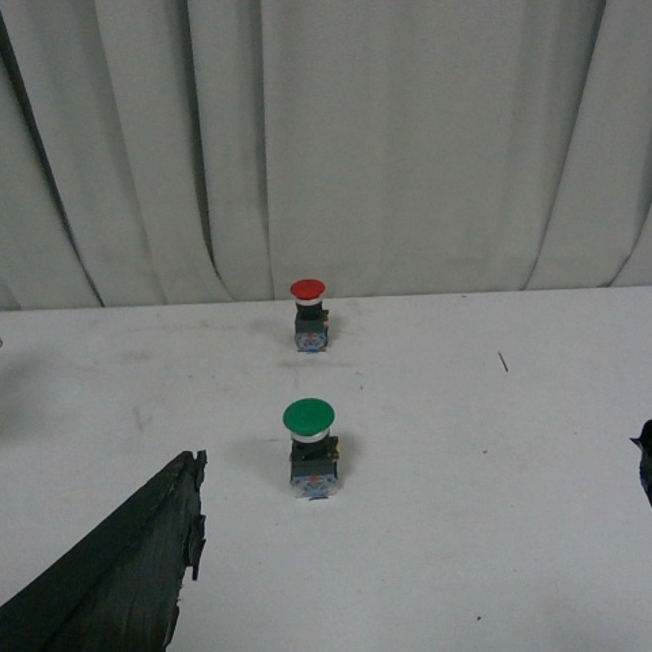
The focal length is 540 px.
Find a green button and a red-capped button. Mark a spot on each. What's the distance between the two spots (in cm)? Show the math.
Green button: at (309, 417), depth ~ 39.9 cm
Red-capped button: at (309, 288), depth ~ 58.4 cm
Offset across the image ~ 11.1 cm
Depth offset = 58.4 - 39.9 = 18.5 cm
Total distance = sqrt(offset across the image**2 + depth offset**2) = sqrt(11.1**2 + 18.5**2) = 21.6 cm
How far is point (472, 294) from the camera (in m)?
0.720
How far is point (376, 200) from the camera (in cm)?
63.3
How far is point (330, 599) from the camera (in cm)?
35.7
